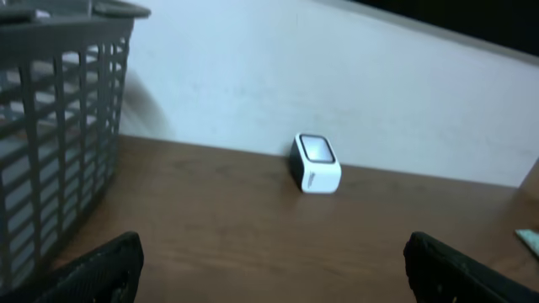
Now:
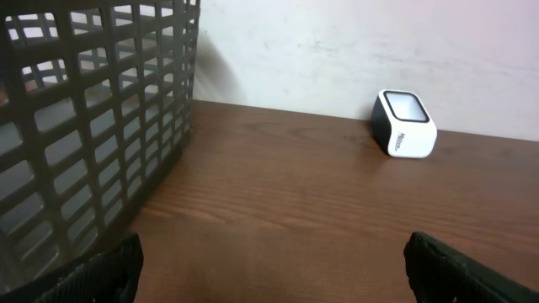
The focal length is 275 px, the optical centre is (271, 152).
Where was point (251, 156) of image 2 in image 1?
[176, 196]
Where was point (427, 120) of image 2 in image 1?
[333, 161]
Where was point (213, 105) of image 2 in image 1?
[139, 140]
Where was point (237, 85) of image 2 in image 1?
[165, 122]
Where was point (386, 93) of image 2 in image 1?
[301, 136]
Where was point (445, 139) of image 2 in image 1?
[348, 174]
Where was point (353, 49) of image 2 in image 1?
[273, 95]
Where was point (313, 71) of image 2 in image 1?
[239, 112]
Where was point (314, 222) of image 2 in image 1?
[232, 261]
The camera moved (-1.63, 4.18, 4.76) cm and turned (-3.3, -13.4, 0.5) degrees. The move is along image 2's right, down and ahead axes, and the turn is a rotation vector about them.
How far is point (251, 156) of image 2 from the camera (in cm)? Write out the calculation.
Same point in image 1: (176, 196)
Lens distortion: small
With the camera's turn undone = (176, 196) rotated by (3.3, 13.4, -0.5) degrees = (244, 179)
Parallax in y = 179 - 156 = 23 px
Pixels from centre = 179 - 152 = 27 px
Depth = (focal length * move down - pixels from centre * move ahead) / parallax = (275 * 4.18 - 27 * 4.76) / 23 = (1149.5 - 128.52) / 23 = 1020.98 / 23 = 44.4 cm
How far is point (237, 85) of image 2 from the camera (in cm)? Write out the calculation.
Same point in image 1: (165, 122)
Lens distortion: small
With the camera's turn undone = (165, 122) rotated by (3.3, 13.4, -0.5) degrees = (233, 109)
Parallax in y = 109 - 85 = 24 px
Pixels from centre = 109 - 152 = -43 px
Depth = (focal length * move down - pixels from centre * move ahead) / parallax = (275 * 4.18 - (-43) * 4.76) / 24 = (1149.5 - (-204.68)) / 24 = 1354.18 / 24 = 56.4 cm
